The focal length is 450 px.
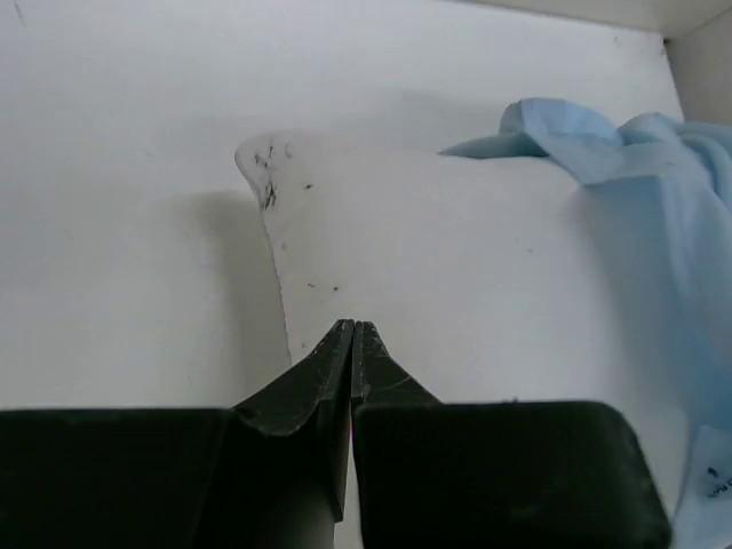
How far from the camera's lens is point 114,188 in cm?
33.1

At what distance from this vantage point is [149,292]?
0.327 metres

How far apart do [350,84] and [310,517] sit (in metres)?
0.432

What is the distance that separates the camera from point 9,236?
29.9 cm

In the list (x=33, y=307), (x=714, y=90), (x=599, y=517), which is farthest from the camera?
(x=714, y=90)

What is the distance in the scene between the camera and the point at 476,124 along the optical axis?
49.4 centimetres

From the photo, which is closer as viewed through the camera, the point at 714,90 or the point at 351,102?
the point at 351,102

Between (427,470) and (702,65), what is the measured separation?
2.974 ft

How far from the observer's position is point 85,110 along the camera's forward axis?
33.2 centimetres

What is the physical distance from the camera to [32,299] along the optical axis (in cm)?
29.8

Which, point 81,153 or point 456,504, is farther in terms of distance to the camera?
point 81,153

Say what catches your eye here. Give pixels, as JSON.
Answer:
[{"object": "pillow", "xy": [458, 252]}, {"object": "pillowcase", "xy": [674, 206]}]

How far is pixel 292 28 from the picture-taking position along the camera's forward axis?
1.378 ft

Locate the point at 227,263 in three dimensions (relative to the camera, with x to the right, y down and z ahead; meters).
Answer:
(-0.113, -0.014, 0.355)

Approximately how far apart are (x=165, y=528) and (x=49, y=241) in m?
0.352

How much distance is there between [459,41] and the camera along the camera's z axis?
511 millimetres

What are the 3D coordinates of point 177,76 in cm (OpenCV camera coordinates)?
(-15.8, -16.9, 36.5)

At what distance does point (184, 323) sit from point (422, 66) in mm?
357
